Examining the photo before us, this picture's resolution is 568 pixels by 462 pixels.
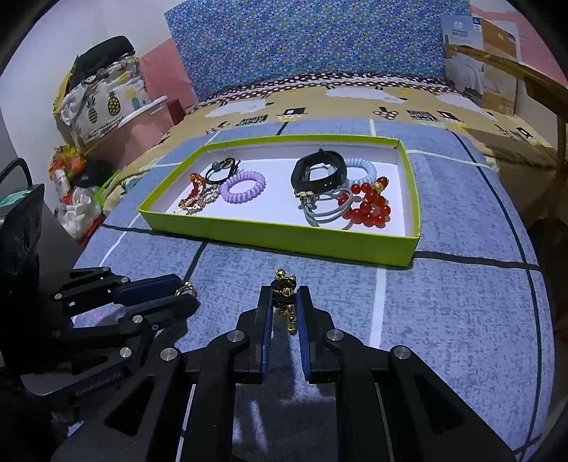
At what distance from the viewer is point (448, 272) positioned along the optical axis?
0.414 feet

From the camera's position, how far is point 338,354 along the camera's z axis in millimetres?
70

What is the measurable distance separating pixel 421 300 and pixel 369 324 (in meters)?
0.042

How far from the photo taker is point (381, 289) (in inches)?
5.28

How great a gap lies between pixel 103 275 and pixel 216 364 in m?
0.142

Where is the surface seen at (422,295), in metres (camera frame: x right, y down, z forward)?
(0.095, 0.038, 0.123)

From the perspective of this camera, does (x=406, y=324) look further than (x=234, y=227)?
No

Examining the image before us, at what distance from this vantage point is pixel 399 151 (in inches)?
7.96

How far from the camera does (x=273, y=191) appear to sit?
228 millimetres

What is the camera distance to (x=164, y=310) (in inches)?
4.95

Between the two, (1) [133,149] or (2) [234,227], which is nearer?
(2) [234,227]

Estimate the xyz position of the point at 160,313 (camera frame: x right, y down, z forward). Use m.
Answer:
(-0.081, 0.050, 0.123)

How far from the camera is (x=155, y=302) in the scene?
0.126 meters

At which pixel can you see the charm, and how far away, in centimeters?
(284, 288), 12.2 centimeters

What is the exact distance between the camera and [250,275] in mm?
163

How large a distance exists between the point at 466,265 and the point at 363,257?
0.292 feet

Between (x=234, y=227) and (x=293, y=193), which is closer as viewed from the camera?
(x=234, y=227)

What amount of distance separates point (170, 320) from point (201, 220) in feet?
0.281
